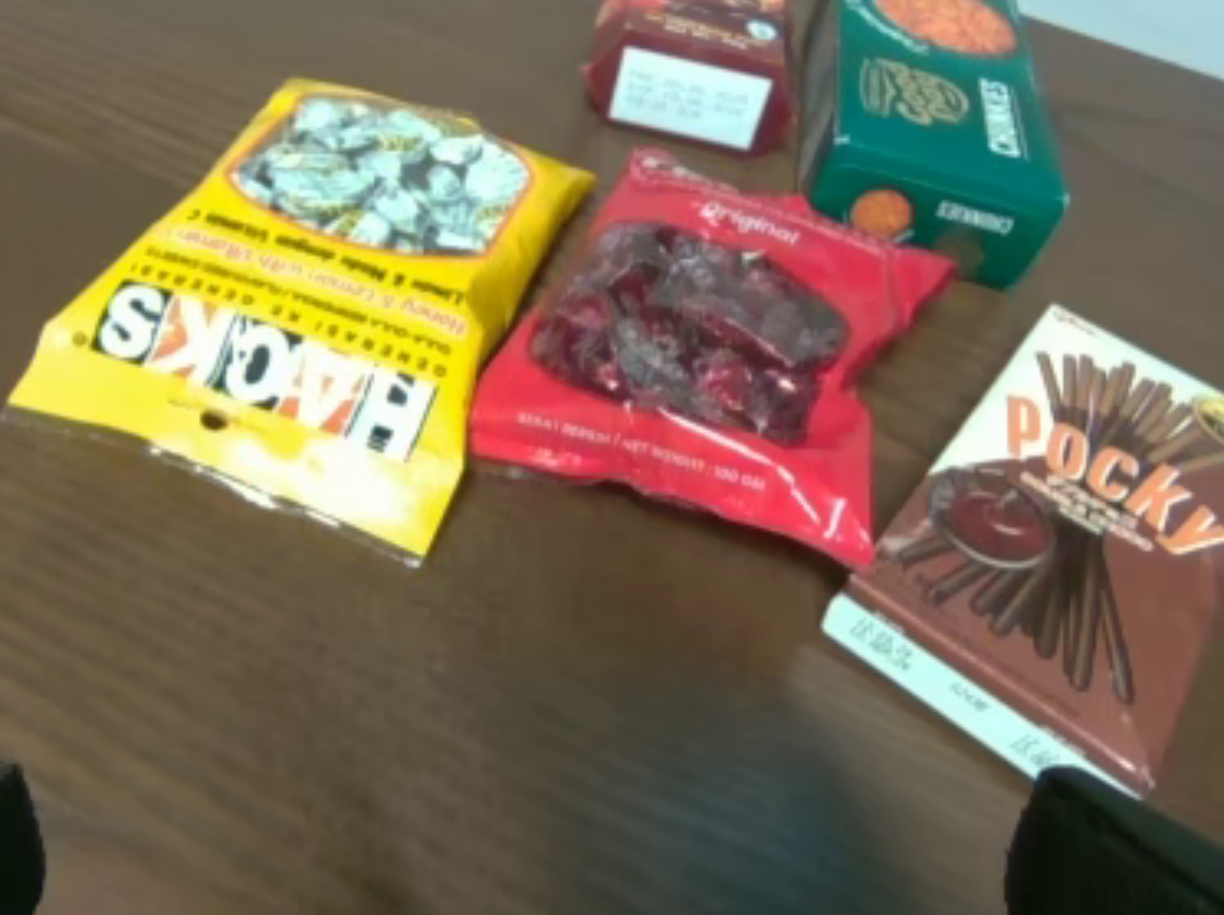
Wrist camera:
**Question:** Between the red snack packet at [664, 385] and the yellow packet at [287, 329], which has the larger pixel column number, counting from the image's left edge: the yellow packet at [287, 329] or the red snack packet at [664, 385]?
**Answer:** the red snack packet

**Question:** From the camera's view, does putting your hand on the left side of the yellow packet at [287, 329] and pushing move the yellow packet at [287, 329] toward the red snack packet at [664, 385]?
**Answer:** yes

**Question:** Someone directly in front of the camera, looking back at it, wants to face the teal biscuit box at [927, 145]. Should they turn left or right?
**Answer:** left

**Question:** To fix the centring error on the teal biscuit box at [927, 145], should the camera be rotated right or left?
**Answer:** right

